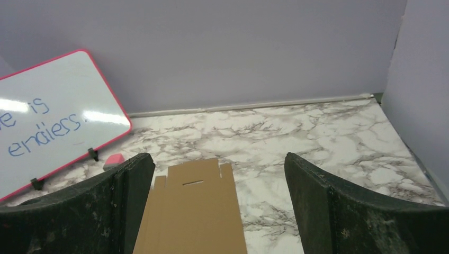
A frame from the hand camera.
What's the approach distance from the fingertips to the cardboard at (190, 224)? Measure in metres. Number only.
0.064
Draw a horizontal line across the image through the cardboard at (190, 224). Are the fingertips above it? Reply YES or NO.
YES
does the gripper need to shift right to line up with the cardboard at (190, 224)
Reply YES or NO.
NO
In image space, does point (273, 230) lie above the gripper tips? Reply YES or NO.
NO
